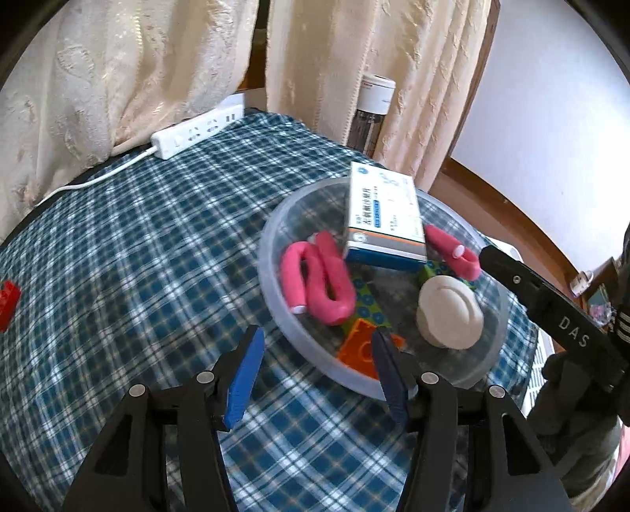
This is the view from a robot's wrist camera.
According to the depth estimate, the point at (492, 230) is 1.642 metres from the camera.
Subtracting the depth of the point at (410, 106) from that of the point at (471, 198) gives 1.123 metres.
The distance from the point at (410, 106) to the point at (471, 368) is 1.004 metres.
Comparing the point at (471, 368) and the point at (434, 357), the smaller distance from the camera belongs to the point at (471, 368).
